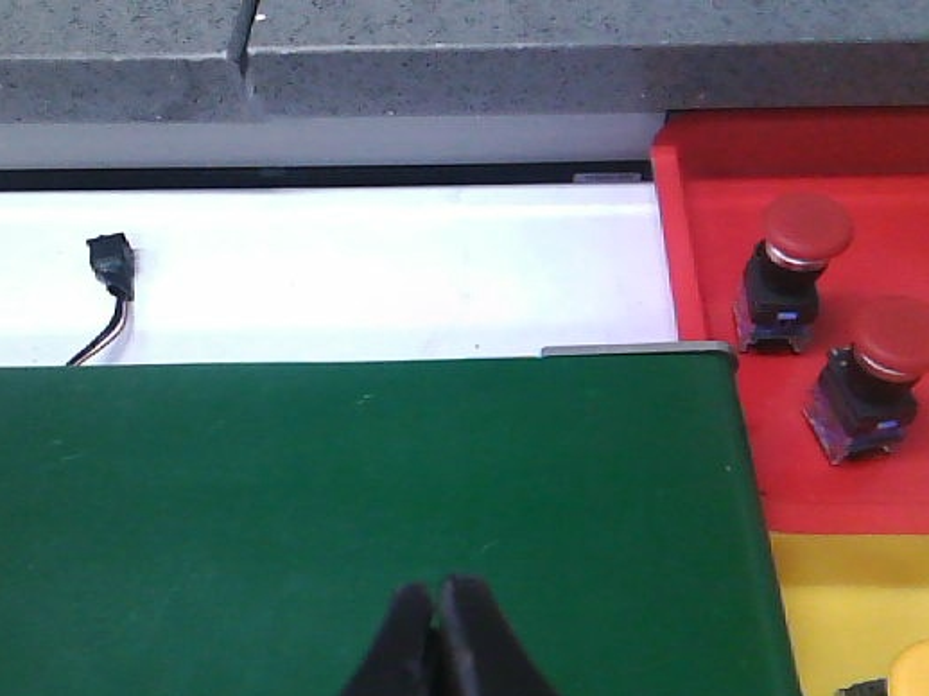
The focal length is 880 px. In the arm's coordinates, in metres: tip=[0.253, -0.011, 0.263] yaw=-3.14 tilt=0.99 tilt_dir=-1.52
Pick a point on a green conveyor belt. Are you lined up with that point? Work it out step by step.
Green conveyor belt: pixel (298, 537)
Going straight down, the gripper lands: below the image
Error right in the image: about -0.069 m
Error up in the image: about 0.110 m
Image right, in the arm's axes = (cos(yaw), sin(yaw)) = (cos(-3.14), sin(-3.14)) = (-1.000, -0.002)
Image up, in the arm's axes = (-sin(yaw), cos(yaw)) = (0.002, -1.000)
Move = error right * image right + error up * image up = -0.069 * (-1.000, -0.002) + 0.110 * (0.002, -1.000) = (0.069, -0.110) m
Target = tip + move = (0.253, -0.011) + (0.069, -0.110) = (0.322, -0.121) m
Length of the move = sqrt(0.069^2 + (-0.110)^2) = 0.130 m
Lined up (within 0.02 m)? 0.130 >= 0.02, so no
